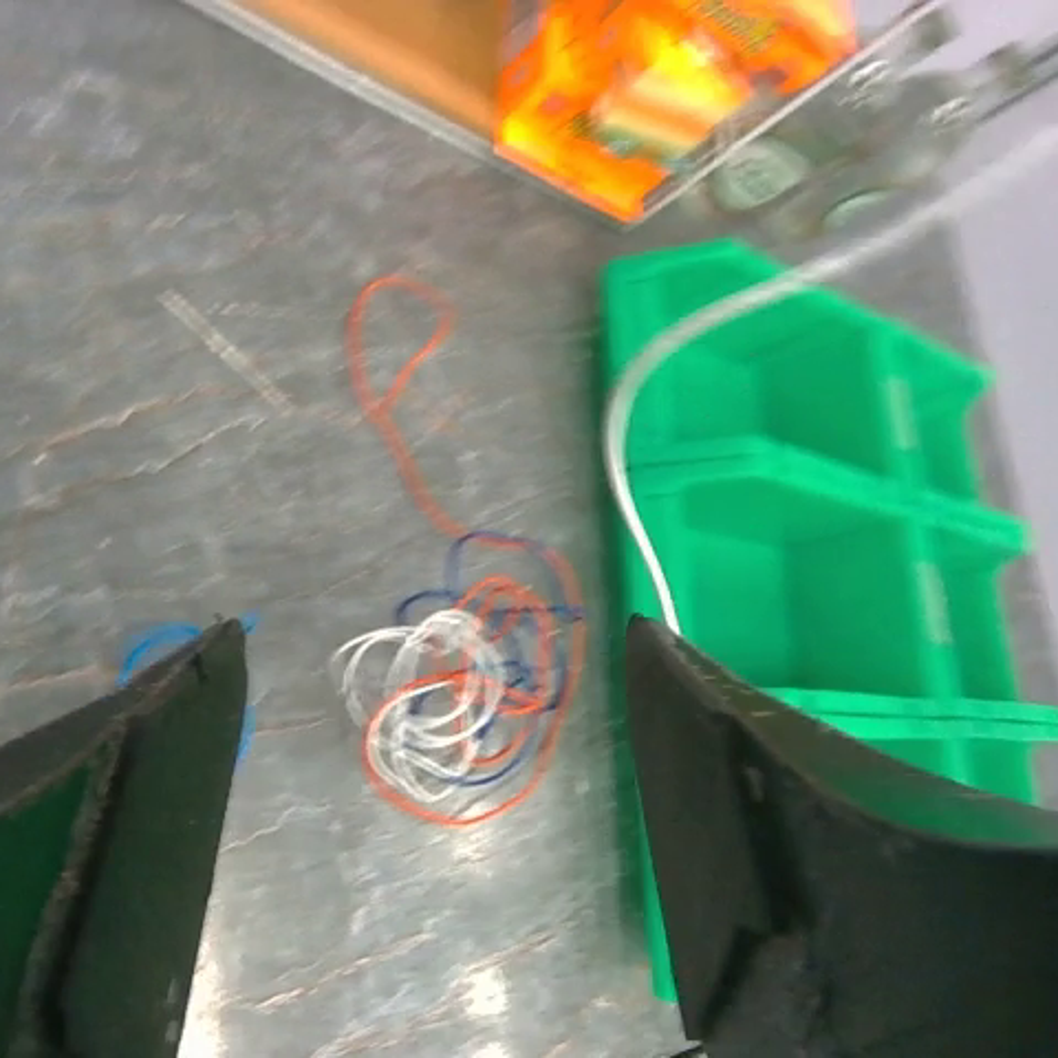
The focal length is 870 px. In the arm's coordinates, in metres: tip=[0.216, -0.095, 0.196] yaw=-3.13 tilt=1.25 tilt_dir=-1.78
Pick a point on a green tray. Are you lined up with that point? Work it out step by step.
Green tray: pixel (836, 552)
Spot straight below the gripper: (141, 733)
Offset right in the image ≈ 0.383 m
Offset up in the image ≈ 0.118 m
Image right, in the arm's axes = (cos(yaw), sin(yaw)) = (cos(-3.13), sin(-3.13)) = (-1.000, -0.012)
Image up, in the arm's axes = (-sin(yaw), cos(yaw)) = (0.012, -1.000)
Move = offset right × image right + offset up × image up = 0.383 × (-1.000, -0.012) + 0.118 × (0.012, -1.000) = (-0.382, -0.123) m
New position = tip + move = (0.216, -0.095) + (-0.382, -0.123) = (-0.166, -0.218) m
Distance to move = √((-0.382)² + (-0.123)²) = 0.401 m
Lined up (within 0.02 m)? 0.401 ≥ 0.02, so no
